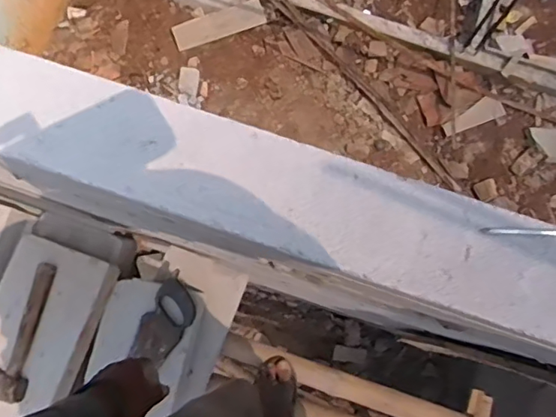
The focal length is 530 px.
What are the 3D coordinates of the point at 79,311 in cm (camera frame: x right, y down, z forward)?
(-40.9, 21.3, 111.9)

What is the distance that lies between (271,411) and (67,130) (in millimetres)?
1066

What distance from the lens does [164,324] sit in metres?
1.166

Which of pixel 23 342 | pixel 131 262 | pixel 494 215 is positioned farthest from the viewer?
pixel 131 262

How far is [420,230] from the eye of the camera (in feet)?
1.130

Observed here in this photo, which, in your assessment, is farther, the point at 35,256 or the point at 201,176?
the point at 35,256

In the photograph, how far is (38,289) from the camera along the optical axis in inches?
44.10

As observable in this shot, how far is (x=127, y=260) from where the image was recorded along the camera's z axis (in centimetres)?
121.7

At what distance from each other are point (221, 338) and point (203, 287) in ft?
0.453

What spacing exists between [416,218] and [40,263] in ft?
3.252

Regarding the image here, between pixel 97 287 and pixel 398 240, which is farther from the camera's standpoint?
pixel 97 287

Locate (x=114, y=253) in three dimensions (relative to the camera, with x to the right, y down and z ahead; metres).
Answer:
(-0.365, 0.101, 1.210)

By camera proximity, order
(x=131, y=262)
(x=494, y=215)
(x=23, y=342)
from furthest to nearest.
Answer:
(x=131, y=262)
(x=23, y=342)
(x=494, y=215)

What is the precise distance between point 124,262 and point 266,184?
0.937 meters

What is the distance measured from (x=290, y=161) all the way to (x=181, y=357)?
0.926 m

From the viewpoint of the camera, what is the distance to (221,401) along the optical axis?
30.15 inches

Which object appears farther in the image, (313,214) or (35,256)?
(35,256)

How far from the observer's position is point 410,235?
1.134 feet

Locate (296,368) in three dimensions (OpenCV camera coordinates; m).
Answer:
(0.047, 0.395, 1.318)

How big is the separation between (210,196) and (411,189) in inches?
5.22

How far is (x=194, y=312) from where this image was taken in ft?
3.906

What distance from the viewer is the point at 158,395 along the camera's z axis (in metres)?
0.637

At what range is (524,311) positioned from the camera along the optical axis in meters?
0.335
